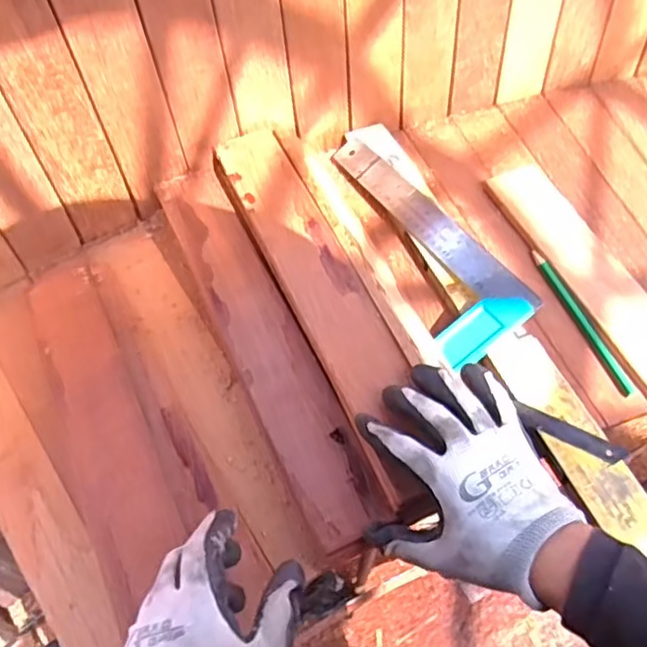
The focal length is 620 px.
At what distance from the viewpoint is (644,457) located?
1.370 metres

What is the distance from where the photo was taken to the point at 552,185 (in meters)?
0.691

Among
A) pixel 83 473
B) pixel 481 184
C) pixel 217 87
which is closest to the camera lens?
pixel 83 473

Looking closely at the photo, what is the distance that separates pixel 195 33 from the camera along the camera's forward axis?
579 millimetres

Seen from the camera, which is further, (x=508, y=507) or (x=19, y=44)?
(x=19, y=44)

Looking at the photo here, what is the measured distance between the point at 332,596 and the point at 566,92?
975 millimetres

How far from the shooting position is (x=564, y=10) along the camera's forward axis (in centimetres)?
71.6

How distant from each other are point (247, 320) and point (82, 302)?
0.160 m

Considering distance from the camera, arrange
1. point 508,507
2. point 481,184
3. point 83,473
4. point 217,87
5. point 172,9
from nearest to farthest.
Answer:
1. point 508,507
2. point 83,473
3. point 172,9
4. point 217,87
5. point 481,184

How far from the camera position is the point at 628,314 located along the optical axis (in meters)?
0.588

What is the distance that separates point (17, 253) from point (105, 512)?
0.305 meters

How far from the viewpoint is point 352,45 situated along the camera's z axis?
2.157 ft

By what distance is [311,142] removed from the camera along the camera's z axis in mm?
719

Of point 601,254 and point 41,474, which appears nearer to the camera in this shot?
point 41,474

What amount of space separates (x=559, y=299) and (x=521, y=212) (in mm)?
111

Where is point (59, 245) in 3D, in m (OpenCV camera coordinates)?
(-0.279, -0.082, 0.655)

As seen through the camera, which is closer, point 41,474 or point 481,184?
point 41,474

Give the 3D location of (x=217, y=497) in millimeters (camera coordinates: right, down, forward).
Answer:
(-87, 142, 503)

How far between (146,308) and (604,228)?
48.7 centimetres

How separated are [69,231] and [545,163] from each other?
53.8 centimetres

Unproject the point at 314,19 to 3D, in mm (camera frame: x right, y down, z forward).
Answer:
(-9, -304, 620)

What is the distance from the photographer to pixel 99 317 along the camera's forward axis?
576 millimetres

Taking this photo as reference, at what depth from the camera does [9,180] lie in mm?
583
